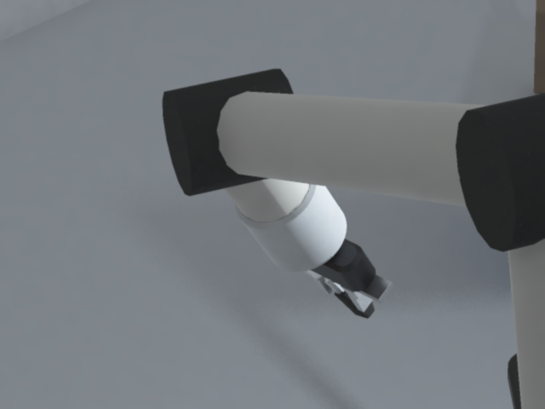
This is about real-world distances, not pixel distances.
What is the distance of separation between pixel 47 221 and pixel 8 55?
0.838m

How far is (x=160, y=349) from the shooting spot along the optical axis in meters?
3.123

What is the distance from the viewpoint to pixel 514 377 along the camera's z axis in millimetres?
2265

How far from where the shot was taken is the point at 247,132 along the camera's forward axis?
1005 millimetres

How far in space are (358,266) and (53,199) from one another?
252.7 centimetres

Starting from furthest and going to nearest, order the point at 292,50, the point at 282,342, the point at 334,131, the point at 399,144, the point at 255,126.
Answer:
1. the point at 292,50
2. the point at 282,342
3. the point at 255,126
4. the point at 334,131
5. the point at 399,144

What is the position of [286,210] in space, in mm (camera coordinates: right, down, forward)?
(10, 4, 1105)

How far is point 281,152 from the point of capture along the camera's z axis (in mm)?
973

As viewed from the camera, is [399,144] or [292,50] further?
[292,50]

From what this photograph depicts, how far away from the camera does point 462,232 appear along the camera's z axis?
3.398m

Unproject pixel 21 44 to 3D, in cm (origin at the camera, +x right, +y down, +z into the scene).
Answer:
(-67.2, -42.8, 428.0)

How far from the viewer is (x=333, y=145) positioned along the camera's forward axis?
92.2 centimetres

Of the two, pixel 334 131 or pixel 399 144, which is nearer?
pixel 399 144

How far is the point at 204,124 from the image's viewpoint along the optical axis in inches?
40.80

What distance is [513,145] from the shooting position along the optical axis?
2.493 ft

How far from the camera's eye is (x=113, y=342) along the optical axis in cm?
315.4

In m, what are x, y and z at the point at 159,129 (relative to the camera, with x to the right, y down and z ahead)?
(-0.272, -0.179, 3.848)

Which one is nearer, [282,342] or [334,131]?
[334,131]

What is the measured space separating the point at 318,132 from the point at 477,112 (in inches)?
6.84

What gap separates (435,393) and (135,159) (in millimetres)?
1094

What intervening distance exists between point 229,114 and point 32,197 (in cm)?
264.9

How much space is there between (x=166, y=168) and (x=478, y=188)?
2.916 meters

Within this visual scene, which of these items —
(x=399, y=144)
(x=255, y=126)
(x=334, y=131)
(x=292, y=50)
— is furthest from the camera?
(x=292, y=50)
